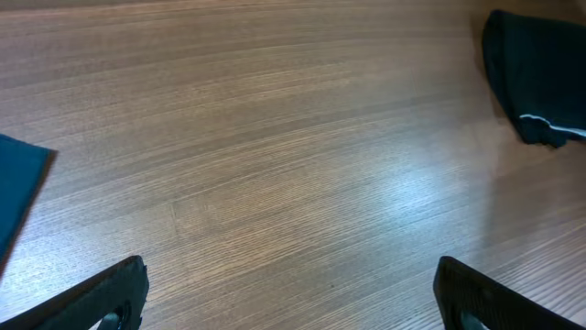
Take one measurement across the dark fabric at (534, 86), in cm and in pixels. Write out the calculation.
Real span ≈ 23.1 cm
Opposite edges: (534, 17), (534, 143)
Apparent span = 143 - 17 = 126 px
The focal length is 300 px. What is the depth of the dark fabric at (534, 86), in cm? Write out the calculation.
Depth = focal length * real span / apparent span = 300 * 23.1 / 126 = 55.0 cm
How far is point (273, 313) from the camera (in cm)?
33.8
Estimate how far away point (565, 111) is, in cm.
50.1
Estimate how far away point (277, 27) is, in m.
0.452
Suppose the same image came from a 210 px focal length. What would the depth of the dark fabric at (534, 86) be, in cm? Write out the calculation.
Depth = focal length * real span / apparent span = 210 * 23.1 / 126 = 38.5 cm
